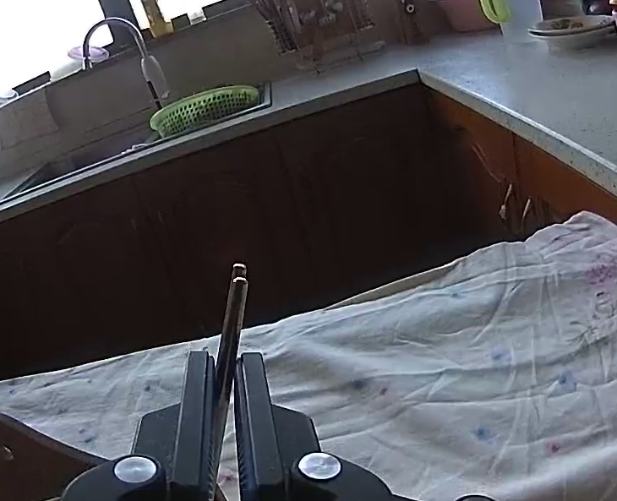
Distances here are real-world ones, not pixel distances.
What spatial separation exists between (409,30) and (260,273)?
0.811 meters

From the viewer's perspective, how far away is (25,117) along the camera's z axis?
1.568 m

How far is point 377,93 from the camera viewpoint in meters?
1.115

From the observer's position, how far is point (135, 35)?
1443mm

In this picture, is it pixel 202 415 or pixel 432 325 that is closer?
pixel 202 415

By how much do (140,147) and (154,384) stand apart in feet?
3.017

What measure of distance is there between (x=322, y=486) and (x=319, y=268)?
121.6 cm

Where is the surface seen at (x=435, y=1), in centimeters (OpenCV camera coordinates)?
(40.4, -72.8, 139.8)

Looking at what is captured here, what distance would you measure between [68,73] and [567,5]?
157.1 cm

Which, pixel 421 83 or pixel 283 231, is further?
pixel 283 231

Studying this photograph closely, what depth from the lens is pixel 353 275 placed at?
1305mm

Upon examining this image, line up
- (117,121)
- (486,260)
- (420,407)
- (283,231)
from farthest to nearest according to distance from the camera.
(117,121), (283,231), (486,260), (420,407)

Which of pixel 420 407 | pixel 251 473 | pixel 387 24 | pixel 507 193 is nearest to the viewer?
pixel 251 473

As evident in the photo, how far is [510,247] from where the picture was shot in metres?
0.466

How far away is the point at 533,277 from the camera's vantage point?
420 millimetres

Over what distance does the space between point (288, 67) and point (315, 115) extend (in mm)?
499

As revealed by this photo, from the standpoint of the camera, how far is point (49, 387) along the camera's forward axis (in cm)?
47.3

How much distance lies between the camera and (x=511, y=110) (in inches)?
26.44

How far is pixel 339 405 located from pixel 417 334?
0.090 metres

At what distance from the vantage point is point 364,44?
1.424 m

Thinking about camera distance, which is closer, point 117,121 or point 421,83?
point 421,83

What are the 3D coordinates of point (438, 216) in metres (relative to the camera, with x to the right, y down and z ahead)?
(0.319, -0.080, 1.246)

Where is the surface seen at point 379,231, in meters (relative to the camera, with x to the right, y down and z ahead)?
(0.171, -0.046, 1.255)
